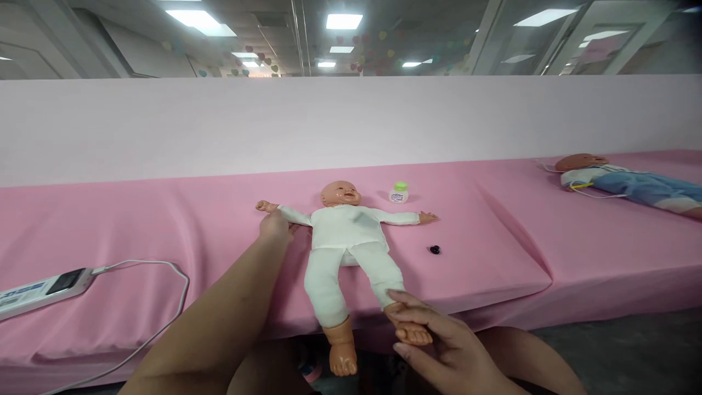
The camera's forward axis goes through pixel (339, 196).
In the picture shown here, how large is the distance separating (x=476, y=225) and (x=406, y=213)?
200 mm

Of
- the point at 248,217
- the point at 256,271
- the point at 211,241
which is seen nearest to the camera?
the point at 256,271

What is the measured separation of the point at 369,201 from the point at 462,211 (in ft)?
0.94

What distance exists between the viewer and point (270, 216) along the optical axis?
406mm

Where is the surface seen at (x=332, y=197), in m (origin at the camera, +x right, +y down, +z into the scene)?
(-0.019, 0.002, 0.484)

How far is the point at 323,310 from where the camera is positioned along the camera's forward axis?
0.859ft

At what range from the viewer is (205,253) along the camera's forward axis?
0.42 metres

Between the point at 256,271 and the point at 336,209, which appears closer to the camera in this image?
the point at 256,271

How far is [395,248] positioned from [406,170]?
23.63 inches

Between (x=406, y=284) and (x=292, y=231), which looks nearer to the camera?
(x=406, y=284)

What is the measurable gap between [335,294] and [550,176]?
1.21 m

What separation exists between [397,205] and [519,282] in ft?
1.11

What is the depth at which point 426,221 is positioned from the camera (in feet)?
1.58

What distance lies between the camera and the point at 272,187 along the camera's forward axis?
74.9 cm

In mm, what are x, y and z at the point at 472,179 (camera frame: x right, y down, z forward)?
(564, -97, 741)

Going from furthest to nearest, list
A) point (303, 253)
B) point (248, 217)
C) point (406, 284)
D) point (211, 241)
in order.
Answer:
point (248, 217), point (211, 241), point (303, 253), point (406, 284)

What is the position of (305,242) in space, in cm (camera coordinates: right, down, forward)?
(-8.7, 15.3, 44.6)

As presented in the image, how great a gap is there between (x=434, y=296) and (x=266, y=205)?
45.5 centimetres

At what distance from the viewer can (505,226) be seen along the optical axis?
0.48 m

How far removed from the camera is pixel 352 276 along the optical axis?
35.0 cm

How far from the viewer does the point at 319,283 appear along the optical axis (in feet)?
0.94

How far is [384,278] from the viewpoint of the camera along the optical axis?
27.8 centimetres

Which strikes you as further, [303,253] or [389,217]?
[389,217]
